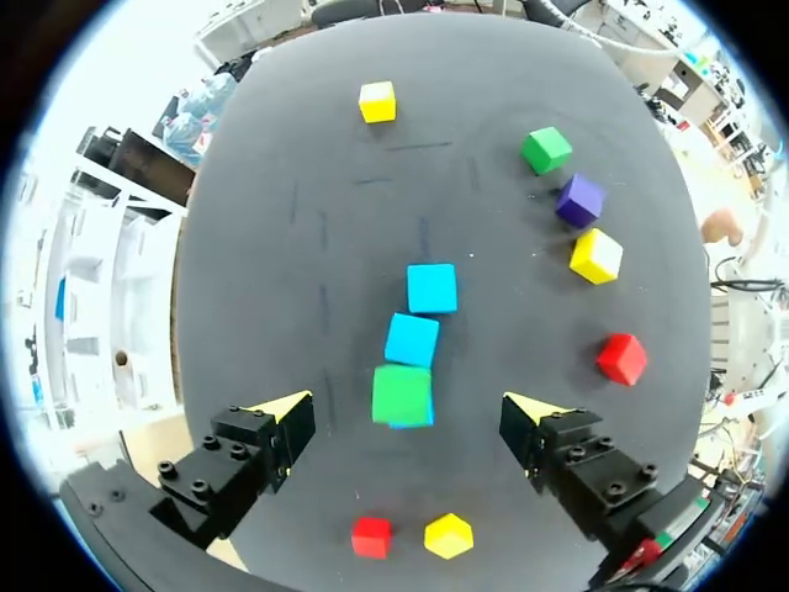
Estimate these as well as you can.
Tell me the width of the small green cube in the real world. Report lengths in centimeters. -> 3.1 cm
